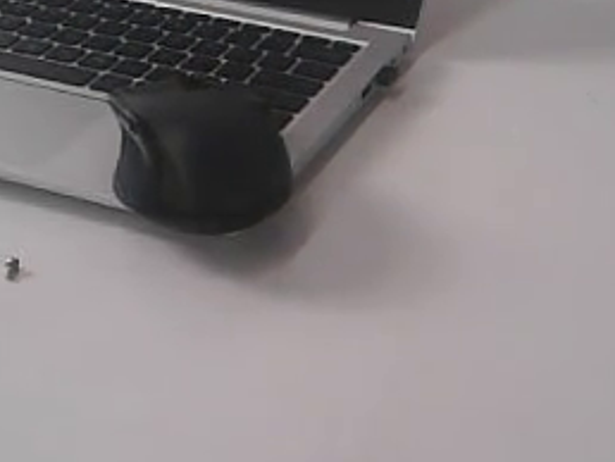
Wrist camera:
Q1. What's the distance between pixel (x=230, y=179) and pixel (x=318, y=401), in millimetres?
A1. Roughly 101 millimetres

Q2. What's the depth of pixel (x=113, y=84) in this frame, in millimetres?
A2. Roughly 555 millimetres

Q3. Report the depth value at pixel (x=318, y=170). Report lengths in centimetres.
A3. Roughly 51.7 centimetres

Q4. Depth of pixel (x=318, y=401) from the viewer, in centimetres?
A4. Roughly 38.5 centimetres

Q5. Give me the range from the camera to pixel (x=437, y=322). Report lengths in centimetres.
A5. Roughly 42.3 centimetres

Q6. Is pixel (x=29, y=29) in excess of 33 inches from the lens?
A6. No

